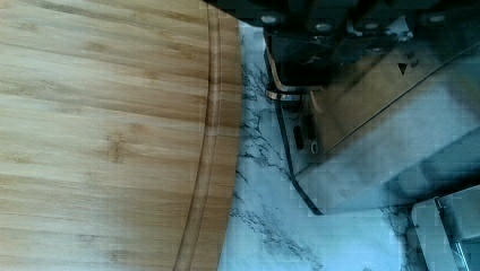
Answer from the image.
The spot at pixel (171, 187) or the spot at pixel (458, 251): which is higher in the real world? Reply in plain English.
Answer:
The spot at pixel (458, 251) is higher.
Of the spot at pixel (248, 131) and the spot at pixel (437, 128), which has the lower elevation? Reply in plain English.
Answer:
The spot at pixel (248, 131) is lower.
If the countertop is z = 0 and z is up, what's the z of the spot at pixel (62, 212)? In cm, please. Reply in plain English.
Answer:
It's 1.9 centimetres up.
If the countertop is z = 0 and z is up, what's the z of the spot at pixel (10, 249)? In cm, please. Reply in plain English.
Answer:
It's 1.9 centimetres up.
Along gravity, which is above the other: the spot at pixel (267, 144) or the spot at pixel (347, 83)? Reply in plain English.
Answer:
It's the spot at pixel (347, 83).
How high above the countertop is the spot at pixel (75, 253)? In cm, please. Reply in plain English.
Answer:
It's 1.9 centimetres up.
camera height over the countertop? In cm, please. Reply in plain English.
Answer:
The camera is at 24.1 centimetres.
